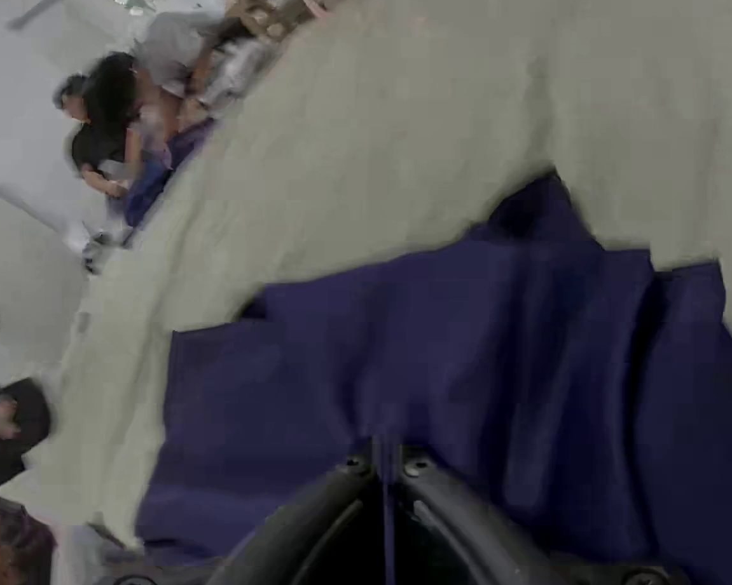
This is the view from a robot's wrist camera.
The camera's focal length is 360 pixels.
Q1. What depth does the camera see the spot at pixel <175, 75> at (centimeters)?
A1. About 95.6 centimeters.

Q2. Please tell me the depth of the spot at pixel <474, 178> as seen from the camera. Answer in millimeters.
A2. It's about 212 millimeters away.

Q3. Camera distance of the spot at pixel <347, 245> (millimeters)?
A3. Roughly 260 millimeters.

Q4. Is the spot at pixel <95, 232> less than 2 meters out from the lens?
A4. yes

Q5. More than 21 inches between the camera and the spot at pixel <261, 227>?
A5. no

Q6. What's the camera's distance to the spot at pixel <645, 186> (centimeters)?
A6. Maybe 14.0 centimeters.

